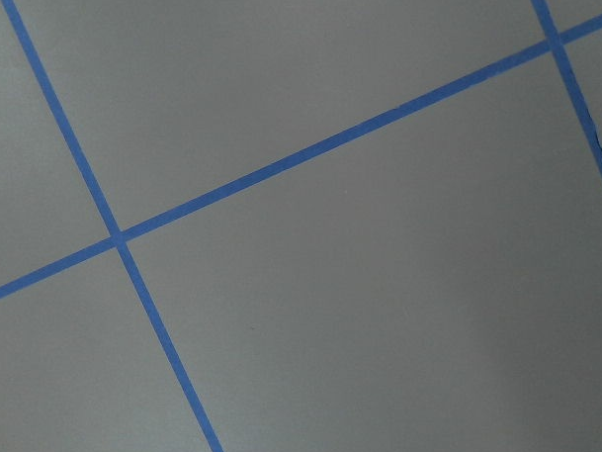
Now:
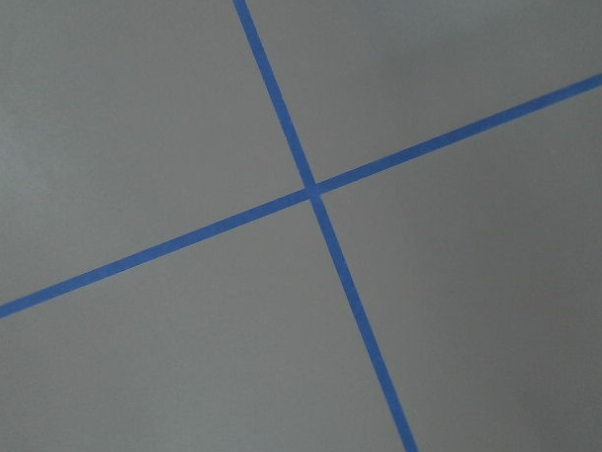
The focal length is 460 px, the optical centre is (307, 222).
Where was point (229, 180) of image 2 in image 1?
[41, 231]
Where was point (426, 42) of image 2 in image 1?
[217, 83]
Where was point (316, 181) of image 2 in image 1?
[121, 229]
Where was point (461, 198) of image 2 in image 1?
[259, 240]
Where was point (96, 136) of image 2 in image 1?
out of view
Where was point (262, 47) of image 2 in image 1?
[58, 99]
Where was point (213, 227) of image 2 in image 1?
[32, 276]
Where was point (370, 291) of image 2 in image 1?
[178, 330]
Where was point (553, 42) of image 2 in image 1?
[347, 74]
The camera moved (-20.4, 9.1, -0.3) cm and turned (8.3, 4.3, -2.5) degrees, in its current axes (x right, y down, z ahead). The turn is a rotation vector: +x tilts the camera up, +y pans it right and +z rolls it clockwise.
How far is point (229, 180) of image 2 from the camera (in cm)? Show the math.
Match in image 1: (41, 231)
Lens distortion: small
With the camera's turn undone = (41, 231) rotated by (-8.3, -4.3, 2.5) degrees = (-13, 287)
Parallax in x = -13 − 229 = -242 px
Pixels from centre = -13 − 307 = -320 px
Depth = (focal length × move right − pixels from centre × move ahead) ÷ parallax = (460 × (-20.4) − (-320) × (-0.3)) ÷ (-242) = (-9384 − 96) ÷ (-242) = -9480 ÷ (-242) = 39.2 cm
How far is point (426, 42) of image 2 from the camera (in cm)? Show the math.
Match in image 1: (217, 83)
Lens distortion: small
With the camera's turn undone = (217, 83) rotated by (-8.3, -4.3, 2.5) degrees = (189, 147)
Parallax in x = 189 − 426 = -237 px
Pixels from centre = 189 − 307 = -118 px
Depth = (focal length × move right − pixels from centre × move ahead) ÷ parallax = (460 × (-20.4) − (-118) × (-0.3)) ÷ (-237) = (-9384 − 35.4) ÷ (-237) = -9419.4 ÷ (-237) = 39.7 cm
